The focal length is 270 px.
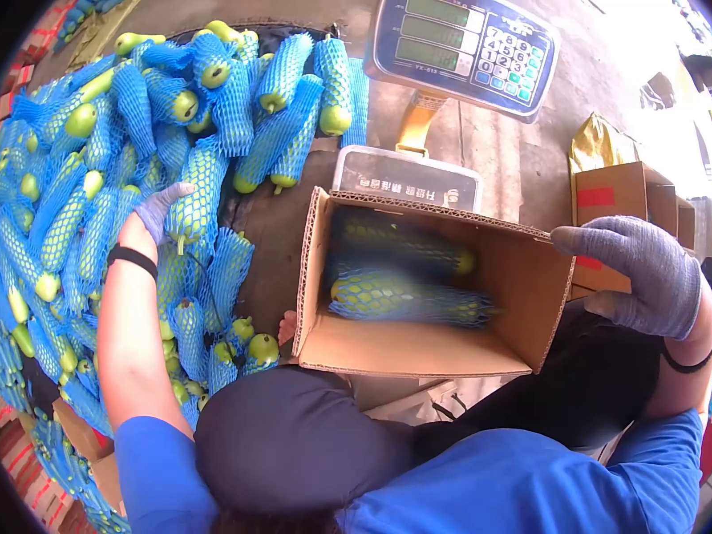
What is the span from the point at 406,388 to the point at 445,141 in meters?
0.62

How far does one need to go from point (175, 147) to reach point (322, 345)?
49.5 cm

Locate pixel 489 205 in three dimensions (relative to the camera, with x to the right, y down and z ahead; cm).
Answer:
(32.9, -15.6, 61.0)

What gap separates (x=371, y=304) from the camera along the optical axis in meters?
0.36

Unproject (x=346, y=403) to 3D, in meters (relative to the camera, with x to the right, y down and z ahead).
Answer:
(-0.010, 0.130, 0.239)

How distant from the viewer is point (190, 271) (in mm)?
483

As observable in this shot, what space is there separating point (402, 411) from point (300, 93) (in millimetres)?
777

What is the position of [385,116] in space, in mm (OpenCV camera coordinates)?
(64, -348, 558)

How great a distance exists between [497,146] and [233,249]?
0.67m

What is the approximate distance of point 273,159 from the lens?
50.2cm

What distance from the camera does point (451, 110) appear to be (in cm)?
56.4

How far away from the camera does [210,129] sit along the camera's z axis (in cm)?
48.7

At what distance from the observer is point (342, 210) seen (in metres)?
0.42

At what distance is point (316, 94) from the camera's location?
43.6cm

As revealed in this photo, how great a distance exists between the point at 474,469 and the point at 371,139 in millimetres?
615

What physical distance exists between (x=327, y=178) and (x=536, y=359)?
0.54m

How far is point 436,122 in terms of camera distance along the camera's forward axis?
570 millimetres

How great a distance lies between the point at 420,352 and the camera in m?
0.31
